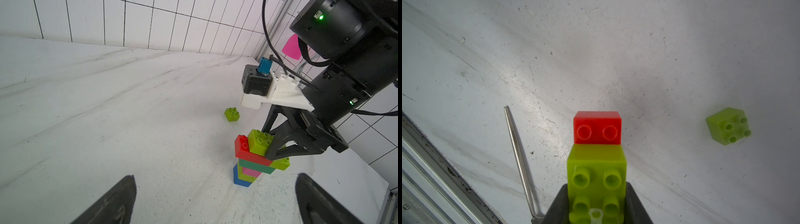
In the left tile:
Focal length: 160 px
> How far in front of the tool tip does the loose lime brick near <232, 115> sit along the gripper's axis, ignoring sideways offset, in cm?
Approximately 29.4 cm
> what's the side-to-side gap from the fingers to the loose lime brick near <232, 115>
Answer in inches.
2.2 in right
